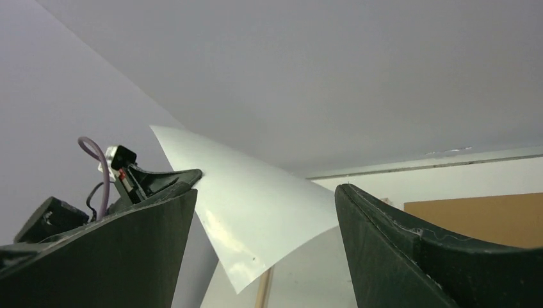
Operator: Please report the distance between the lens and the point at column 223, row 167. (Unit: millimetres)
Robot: 409 mm
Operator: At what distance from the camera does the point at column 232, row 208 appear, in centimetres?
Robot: 34.4 cm
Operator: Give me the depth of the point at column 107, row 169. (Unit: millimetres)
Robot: 420 mm
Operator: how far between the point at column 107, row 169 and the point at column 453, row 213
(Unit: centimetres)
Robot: 65.0 cm
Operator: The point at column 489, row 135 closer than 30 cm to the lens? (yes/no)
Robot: No
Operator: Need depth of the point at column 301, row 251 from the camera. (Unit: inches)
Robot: 29.0 in
